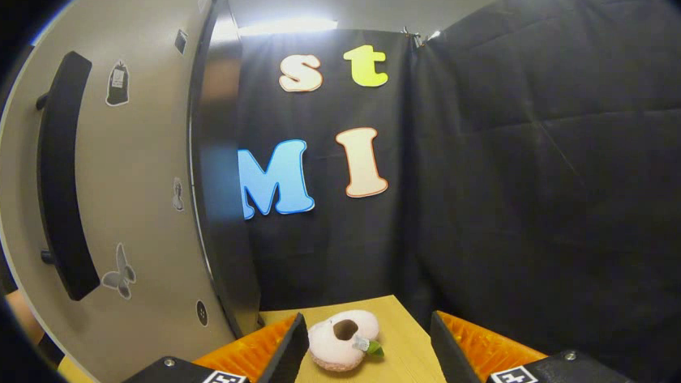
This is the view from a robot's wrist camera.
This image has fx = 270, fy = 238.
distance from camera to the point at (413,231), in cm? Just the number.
100.2
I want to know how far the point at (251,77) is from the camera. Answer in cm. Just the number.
96.5
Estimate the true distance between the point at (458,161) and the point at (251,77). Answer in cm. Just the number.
91.6
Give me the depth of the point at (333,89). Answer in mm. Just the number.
1016
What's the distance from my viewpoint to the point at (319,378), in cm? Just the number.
41.7
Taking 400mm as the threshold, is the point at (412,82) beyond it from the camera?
Yep.
